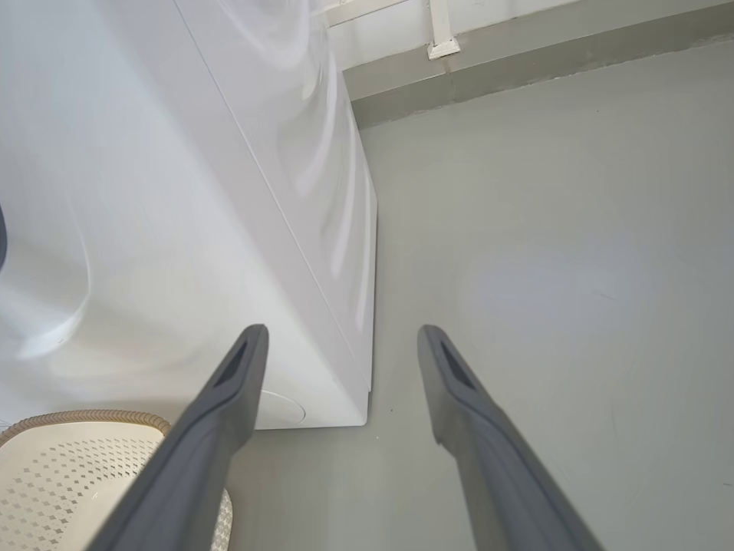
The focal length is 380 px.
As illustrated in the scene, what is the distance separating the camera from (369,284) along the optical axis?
0.499 m

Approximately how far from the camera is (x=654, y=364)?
0.389m

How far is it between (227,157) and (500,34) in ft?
3.082

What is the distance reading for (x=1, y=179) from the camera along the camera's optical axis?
0.191 meters

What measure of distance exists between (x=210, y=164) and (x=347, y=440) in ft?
1.100

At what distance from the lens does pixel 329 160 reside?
1.261ft

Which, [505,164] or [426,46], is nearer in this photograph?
[505,164]

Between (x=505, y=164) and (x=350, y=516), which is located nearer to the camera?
(x=350, y=516)

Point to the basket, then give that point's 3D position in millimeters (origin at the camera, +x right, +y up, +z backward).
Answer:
[70, 475], at (-360, -244, -415)

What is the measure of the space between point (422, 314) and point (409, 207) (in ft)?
0.777

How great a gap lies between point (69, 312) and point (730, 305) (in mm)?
629

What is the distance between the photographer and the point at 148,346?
0.287m

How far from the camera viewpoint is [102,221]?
19.0 cm

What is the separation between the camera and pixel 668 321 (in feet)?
1.364

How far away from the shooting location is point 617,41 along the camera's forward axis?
0.800m

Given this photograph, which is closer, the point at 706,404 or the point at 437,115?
the point at 706,404

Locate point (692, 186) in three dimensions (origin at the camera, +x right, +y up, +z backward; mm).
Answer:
(437, 121, -538)

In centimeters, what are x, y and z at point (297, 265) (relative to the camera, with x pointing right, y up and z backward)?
(-5.0, 0.6, -26.2)
